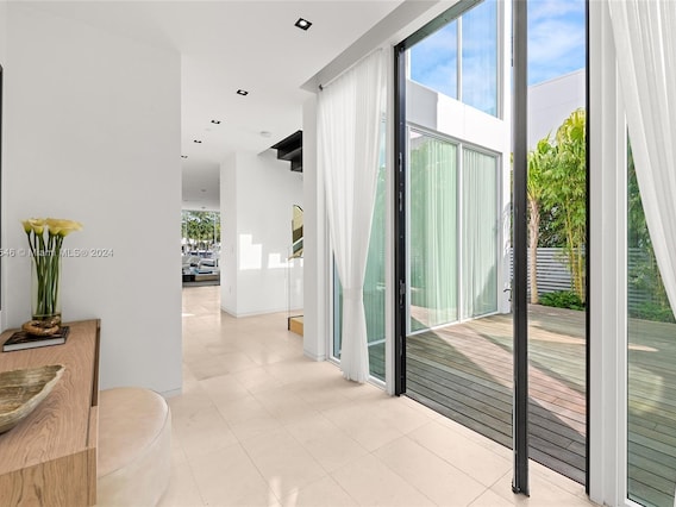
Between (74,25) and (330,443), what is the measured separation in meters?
3.38

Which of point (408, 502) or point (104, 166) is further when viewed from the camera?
point (104, 166)

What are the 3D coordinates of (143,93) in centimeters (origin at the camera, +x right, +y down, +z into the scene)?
(-153, -126, 270)

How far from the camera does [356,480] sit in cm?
182

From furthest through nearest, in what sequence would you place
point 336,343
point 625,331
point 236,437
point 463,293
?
point 463,293 → point 336,343 → point 236,437 → point 625,331

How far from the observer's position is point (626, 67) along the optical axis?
4.59 ft

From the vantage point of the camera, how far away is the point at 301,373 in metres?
3.32

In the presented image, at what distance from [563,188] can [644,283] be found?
0.75m

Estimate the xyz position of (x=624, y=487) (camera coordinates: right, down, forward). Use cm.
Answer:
(132, 107, 156)

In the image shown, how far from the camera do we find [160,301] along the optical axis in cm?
279

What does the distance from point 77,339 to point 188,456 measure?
3.14ft

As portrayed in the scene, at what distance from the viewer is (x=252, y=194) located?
6.03 meters

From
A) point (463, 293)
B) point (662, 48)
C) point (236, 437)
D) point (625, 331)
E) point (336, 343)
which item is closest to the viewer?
point (662, 48)

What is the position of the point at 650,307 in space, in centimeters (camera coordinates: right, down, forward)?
(136, 24, 148)

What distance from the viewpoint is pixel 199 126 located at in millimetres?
4501

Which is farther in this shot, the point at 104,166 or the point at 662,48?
the point at 104,166

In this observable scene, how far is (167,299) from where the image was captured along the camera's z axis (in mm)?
2815

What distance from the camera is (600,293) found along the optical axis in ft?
5.19

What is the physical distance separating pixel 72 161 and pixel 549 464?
3.64m

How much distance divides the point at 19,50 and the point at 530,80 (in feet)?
10.6

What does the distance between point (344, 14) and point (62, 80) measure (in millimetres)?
2033

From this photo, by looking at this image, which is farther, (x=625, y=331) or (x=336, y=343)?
(x=336, y=343)

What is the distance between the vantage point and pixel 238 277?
5879 mm
